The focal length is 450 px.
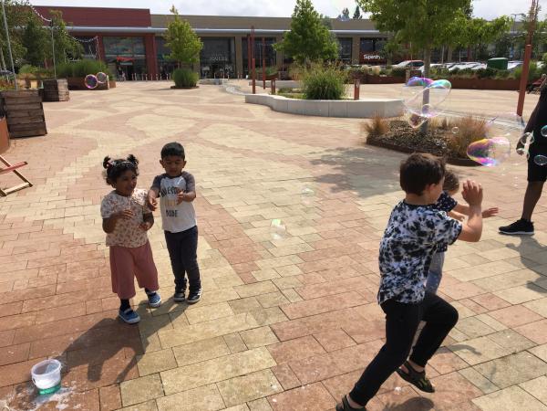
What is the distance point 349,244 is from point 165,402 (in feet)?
9.74

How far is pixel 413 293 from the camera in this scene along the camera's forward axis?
2.40 metres

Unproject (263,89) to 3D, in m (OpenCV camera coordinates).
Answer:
(-0.68, -8.28, 32.06)

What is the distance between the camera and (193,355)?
129 inches

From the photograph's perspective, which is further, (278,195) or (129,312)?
(278,195)

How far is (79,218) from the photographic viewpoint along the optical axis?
246 inches

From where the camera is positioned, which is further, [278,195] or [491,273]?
[278,195]

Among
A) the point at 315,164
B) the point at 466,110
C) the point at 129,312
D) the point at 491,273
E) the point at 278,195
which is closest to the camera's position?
the point at 129,312

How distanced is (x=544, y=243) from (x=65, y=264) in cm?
537

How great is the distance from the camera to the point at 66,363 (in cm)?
320

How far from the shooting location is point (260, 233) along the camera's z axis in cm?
559

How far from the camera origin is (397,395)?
112 inches

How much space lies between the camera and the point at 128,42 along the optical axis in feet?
182

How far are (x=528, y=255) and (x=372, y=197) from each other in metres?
2.51

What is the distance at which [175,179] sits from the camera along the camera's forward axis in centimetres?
367

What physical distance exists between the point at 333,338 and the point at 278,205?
11.3ft

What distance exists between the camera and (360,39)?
219ft

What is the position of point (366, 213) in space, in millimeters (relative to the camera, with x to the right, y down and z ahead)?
(1301, 108, 6266)

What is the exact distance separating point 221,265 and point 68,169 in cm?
602

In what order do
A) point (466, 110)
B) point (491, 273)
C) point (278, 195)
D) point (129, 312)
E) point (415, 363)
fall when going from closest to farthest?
point (415, 363) < point (129, 312) < point (491, 273) < point (278, 195) < point (466, 110)

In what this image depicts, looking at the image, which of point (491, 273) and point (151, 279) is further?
point (491, 273)

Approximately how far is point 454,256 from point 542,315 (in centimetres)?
125

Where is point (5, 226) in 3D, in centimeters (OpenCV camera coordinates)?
(-358, 27, 603)
